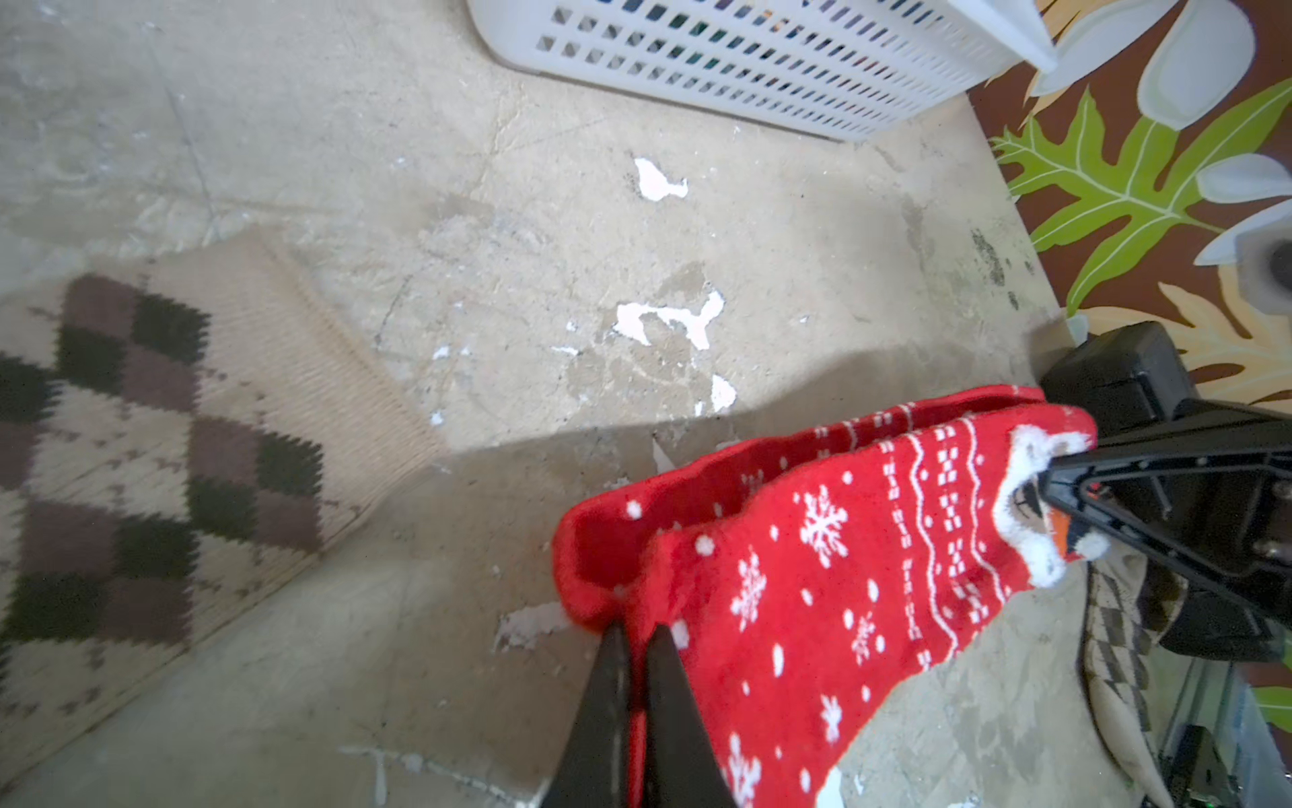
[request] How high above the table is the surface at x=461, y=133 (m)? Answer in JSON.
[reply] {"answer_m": 0.000}
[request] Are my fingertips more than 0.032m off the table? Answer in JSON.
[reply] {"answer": true}
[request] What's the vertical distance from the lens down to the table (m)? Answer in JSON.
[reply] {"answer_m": 0.138}
